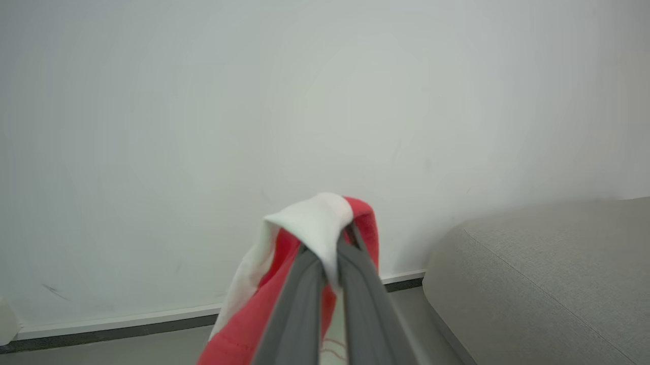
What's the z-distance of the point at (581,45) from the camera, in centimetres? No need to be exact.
63 centimetres.
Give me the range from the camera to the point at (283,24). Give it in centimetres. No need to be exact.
44 centimetres.
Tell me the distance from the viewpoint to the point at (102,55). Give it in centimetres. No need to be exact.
39 centimetres.
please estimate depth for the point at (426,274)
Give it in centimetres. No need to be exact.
68 centimetres.
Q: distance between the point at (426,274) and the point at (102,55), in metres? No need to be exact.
0.84 metres.
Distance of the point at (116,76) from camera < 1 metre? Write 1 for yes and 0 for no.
1
